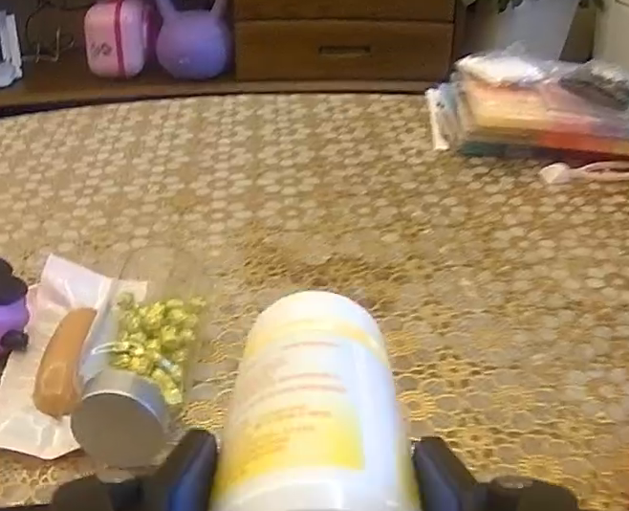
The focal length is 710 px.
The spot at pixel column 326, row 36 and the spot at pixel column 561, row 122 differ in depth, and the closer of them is the spot at pixel column 561, row 122.
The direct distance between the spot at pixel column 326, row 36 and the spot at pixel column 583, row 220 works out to 120.6 centimetres.
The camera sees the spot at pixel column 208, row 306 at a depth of 39.1 centimetres.
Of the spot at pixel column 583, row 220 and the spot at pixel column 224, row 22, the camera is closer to the spot at pixel column 583, row 220.
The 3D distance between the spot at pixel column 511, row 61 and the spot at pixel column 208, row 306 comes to 35.6 centimetres.
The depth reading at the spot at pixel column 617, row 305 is 39.3 centimetres.
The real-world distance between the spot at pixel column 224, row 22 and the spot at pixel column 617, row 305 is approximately 137.4 centimetres.
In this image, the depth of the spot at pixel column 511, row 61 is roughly 58.3 centimetres.
